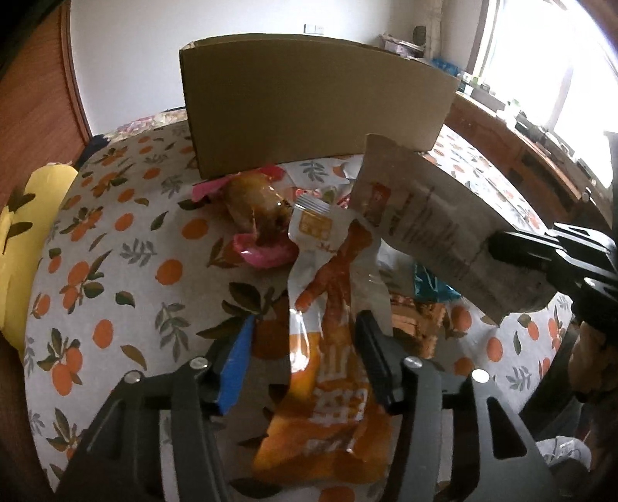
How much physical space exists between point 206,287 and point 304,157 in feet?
0.522

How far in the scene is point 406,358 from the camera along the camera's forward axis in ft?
0.249

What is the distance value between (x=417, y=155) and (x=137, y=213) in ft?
0.722

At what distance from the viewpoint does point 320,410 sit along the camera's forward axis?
0.091 metres

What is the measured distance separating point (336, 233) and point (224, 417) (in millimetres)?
125

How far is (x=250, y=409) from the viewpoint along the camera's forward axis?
0.331 ft

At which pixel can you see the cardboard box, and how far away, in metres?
[309, 108], 0.177 metres

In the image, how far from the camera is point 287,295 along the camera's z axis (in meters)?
0.142

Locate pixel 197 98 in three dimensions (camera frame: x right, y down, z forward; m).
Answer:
(-0.080, -0.116, 0.132)

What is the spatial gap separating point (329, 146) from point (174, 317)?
0.679 ft

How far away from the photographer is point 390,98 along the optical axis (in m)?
0.191

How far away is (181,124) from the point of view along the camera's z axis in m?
0.275

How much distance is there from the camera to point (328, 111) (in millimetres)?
187

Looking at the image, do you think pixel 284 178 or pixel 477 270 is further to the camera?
pixel 284 178

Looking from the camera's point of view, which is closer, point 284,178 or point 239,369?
point 239,369

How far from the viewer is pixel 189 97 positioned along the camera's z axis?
0.129 meters

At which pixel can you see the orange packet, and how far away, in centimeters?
(333, 347), 10.3 centimeters

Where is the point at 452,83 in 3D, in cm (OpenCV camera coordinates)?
(17.6, -21.0, 18.8)
